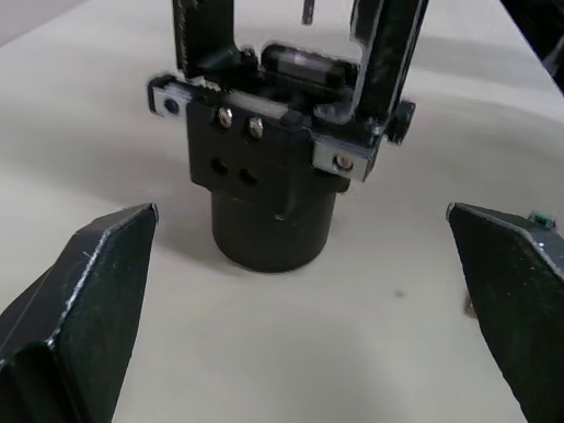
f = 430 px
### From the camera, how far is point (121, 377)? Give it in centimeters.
About 7.7 cm

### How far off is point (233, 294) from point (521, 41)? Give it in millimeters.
About 352 mm

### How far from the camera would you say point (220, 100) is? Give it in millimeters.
About 124 mm

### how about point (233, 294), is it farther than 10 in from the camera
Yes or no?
No

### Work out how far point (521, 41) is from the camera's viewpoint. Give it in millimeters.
About 363 mm

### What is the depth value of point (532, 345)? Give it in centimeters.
About 7.3 cm

